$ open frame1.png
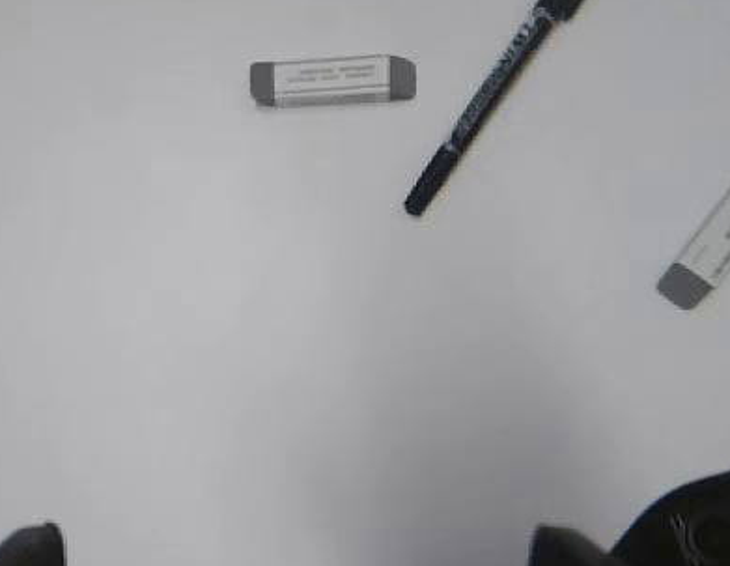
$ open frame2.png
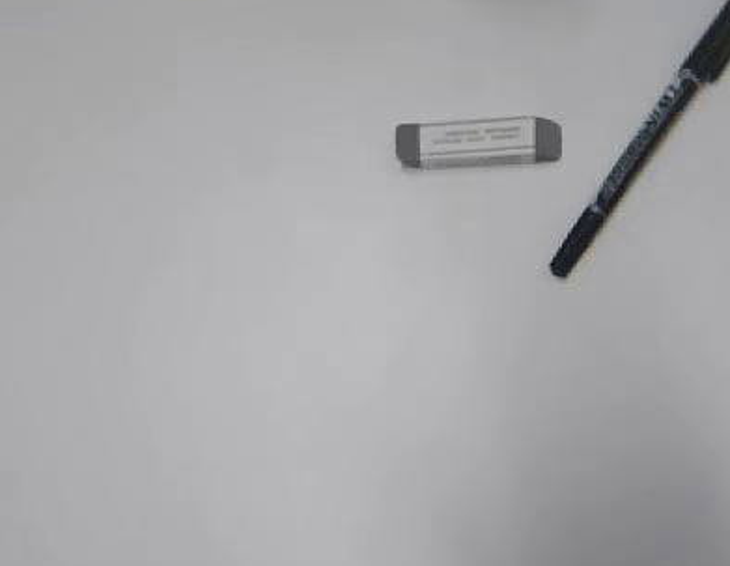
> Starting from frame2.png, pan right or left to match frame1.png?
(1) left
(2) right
(2)
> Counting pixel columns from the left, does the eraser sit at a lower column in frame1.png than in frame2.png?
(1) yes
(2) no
(1)
